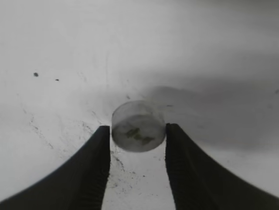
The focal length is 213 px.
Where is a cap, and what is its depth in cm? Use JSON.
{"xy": [139, 127], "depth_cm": 10.9}
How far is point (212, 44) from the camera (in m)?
0.112
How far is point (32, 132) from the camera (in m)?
0.159
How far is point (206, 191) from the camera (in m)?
0.063
